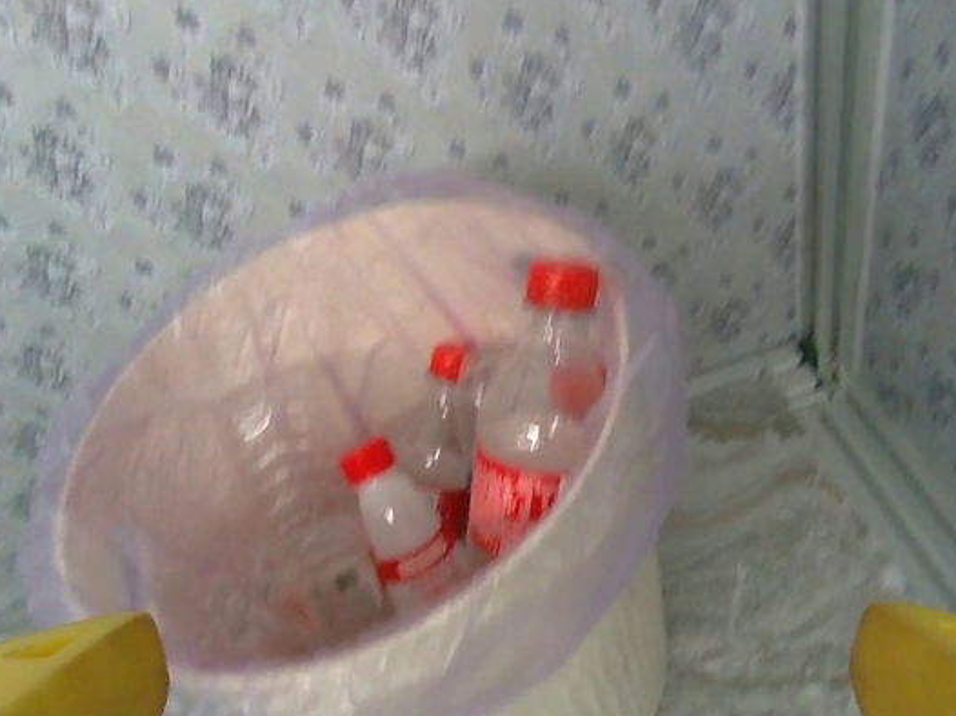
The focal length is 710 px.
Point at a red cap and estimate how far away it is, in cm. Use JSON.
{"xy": [562, 284], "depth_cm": 28.8}
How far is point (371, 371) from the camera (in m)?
0.459
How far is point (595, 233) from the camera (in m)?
0.314
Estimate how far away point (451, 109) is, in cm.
45.4
